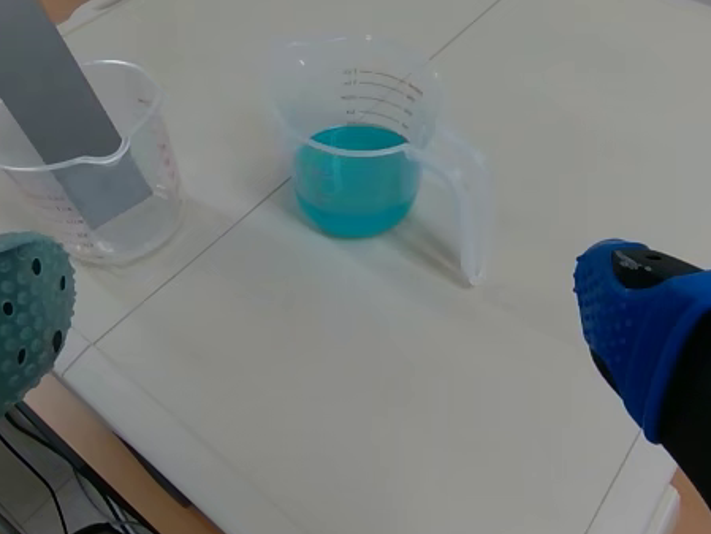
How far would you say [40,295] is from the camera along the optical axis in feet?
0.339

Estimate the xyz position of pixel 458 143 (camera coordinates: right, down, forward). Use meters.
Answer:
(0.053, -0.064, 0.316)

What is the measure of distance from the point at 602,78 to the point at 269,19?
27.1cm

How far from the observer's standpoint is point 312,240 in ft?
1.242

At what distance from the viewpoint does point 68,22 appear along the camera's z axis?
1.662 ft

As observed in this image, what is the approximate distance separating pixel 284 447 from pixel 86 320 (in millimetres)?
136

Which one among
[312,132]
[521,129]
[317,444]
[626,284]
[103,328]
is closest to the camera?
[626,284]

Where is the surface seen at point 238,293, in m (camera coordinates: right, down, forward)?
(-0.066, 0.015, 0.358)

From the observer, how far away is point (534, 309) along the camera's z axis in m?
0.345

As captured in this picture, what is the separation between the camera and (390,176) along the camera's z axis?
12.95 inches

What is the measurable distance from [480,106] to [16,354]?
39.4 cm

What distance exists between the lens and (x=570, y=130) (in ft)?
1.394

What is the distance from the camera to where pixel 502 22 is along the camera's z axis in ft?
1.637

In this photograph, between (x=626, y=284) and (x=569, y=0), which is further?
(x=569, y=0)

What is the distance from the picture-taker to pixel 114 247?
0.354 m

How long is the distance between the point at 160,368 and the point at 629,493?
24.2 cm

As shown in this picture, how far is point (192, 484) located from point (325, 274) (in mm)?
132

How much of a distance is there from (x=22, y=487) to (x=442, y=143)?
44.95 inches

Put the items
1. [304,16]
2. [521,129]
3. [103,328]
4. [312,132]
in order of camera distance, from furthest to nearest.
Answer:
[304,16] > [521,129] > [312,132] > [103,328]

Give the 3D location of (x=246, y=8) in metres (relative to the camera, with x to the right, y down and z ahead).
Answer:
(-0.092, -0.219, 0.519)

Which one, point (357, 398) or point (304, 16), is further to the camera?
point (304, 16)

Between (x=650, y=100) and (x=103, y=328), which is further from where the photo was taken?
(x=650, y=100)

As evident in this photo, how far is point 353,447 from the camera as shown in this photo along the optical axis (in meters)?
0.306
